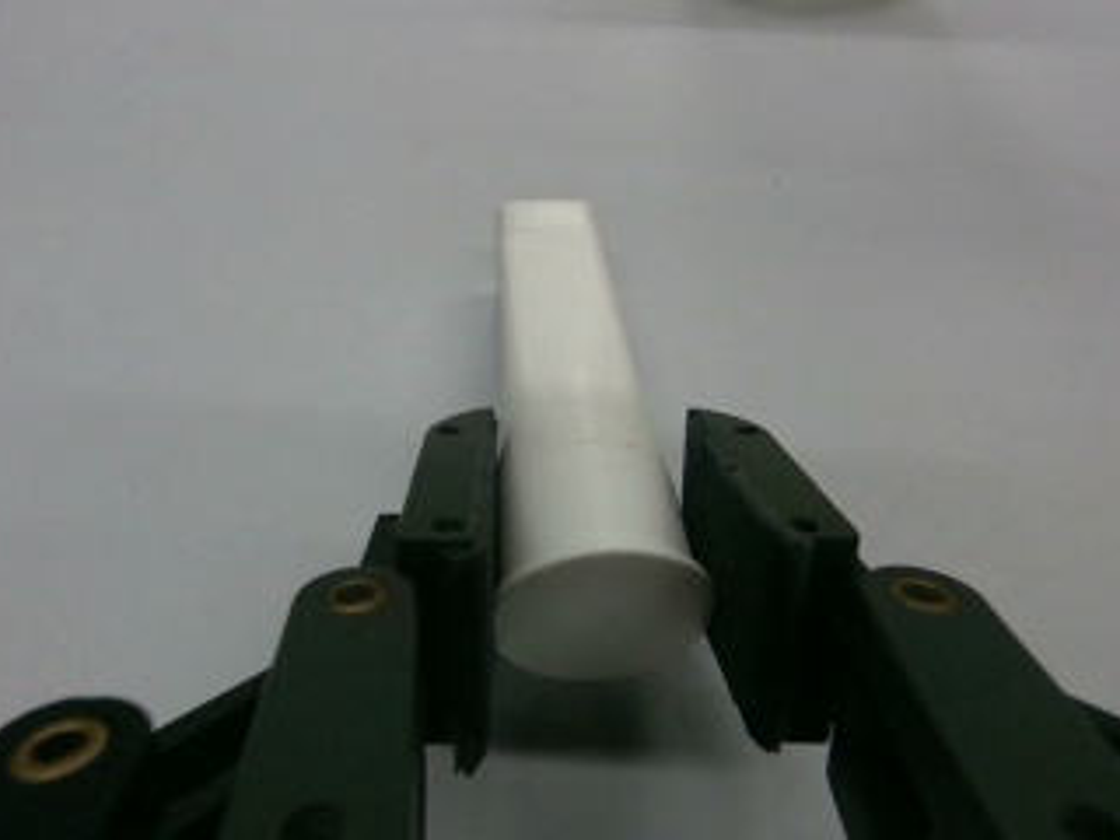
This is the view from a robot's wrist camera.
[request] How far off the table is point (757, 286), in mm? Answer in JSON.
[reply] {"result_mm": 0}
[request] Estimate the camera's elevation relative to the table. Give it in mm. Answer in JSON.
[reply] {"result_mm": 105}
